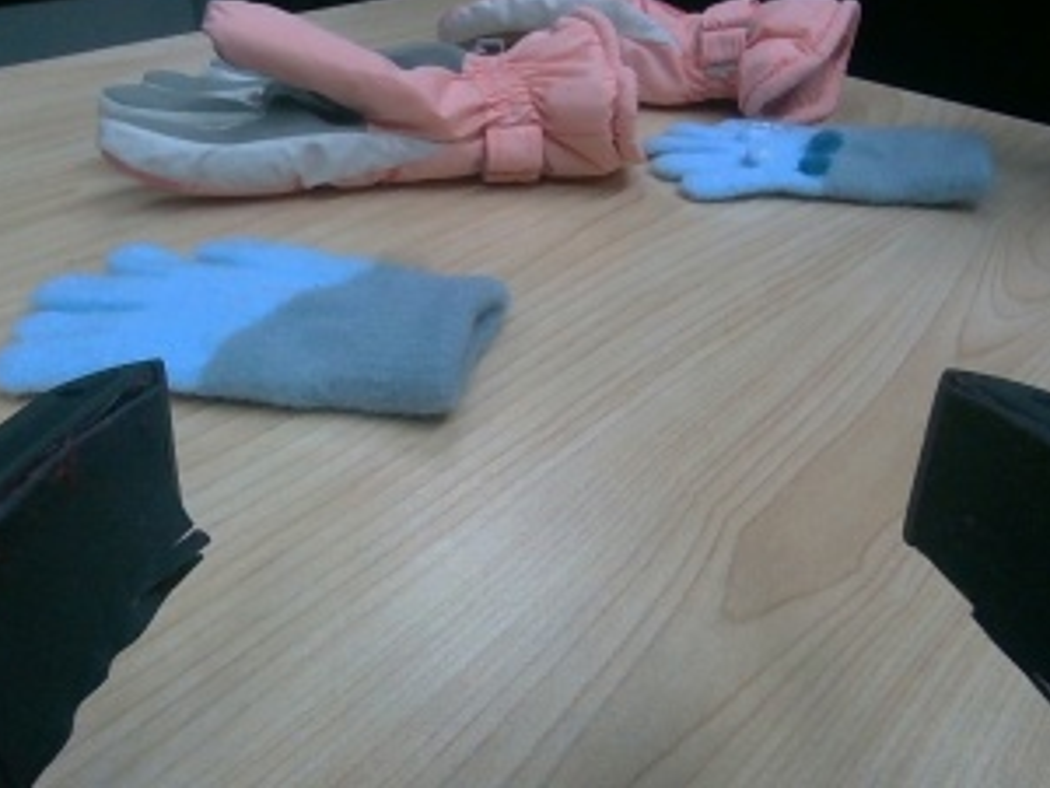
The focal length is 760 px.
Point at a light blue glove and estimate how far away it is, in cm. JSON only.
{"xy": [278, 323], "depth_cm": 20.6}
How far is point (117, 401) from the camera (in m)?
0.077
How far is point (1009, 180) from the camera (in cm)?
32.6
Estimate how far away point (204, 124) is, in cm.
28.7
